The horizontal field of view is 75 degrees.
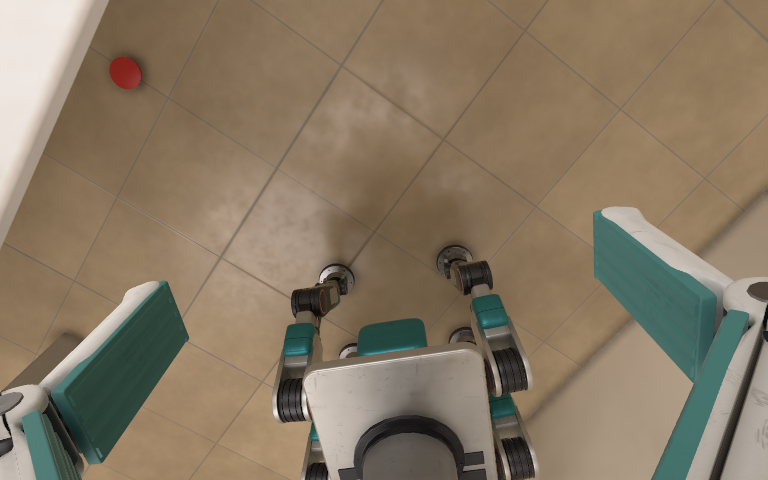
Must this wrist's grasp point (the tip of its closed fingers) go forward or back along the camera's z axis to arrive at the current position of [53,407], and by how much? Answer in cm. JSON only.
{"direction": "back", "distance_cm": 4.8}

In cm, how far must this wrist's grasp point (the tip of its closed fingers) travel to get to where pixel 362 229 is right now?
114.6

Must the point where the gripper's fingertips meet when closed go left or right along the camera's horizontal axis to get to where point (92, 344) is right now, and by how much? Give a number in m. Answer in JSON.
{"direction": "left", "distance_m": 0.079}

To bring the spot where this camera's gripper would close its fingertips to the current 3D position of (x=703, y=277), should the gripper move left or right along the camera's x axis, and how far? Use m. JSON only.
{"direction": "right", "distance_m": 0.075}

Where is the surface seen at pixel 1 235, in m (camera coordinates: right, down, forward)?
(-0.413, -0.005, 0.538)

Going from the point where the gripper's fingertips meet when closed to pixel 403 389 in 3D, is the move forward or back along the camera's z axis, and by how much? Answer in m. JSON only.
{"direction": "forward", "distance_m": 0.656}

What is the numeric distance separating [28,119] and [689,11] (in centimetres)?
126.4

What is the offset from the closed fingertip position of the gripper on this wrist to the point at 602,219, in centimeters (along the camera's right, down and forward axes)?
(7.0, -1.9, -1.7)

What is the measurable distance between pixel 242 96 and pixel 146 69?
226 millimetres

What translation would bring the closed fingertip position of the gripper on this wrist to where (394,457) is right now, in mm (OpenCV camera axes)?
(18, 333, 620)

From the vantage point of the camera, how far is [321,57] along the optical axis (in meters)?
1.151

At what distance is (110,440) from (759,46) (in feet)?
4.773

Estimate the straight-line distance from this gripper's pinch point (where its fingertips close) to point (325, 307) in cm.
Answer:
94.2

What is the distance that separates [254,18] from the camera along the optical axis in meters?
1.119

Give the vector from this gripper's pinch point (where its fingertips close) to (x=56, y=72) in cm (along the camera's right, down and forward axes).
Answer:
(-29.8, -16.6, 28.2)

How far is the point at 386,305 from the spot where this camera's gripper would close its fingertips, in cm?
124.5

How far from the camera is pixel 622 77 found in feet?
3.817

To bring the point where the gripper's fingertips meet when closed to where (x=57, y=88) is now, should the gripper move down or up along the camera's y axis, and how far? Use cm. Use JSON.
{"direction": "up", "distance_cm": 15.5}

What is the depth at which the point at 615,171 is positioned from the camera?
4.104 ft

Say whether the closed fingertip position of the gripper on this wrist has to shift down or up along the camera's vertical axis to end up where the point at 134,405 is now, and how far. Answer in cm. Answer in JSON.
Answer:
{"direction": "down", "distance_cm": 3.5}
